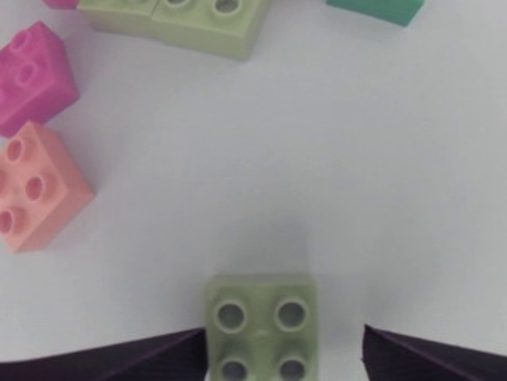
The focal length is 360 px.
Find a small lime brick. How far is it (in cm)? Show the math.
Pixel: (262, 332)
Opposite edges: (206, 332), (318, 329)
Size in the image = √((318 − 206)² + (332 − 329)²) = 112 px
True size ≈ 3.2 cm
Depth = focal length × true size / size in the image = 360 × 3.2 / 112 = 10.3 cm
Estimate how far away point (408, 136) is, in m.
0.12
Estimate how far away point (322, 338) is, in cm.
11.7
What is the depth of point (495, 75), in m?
0.12
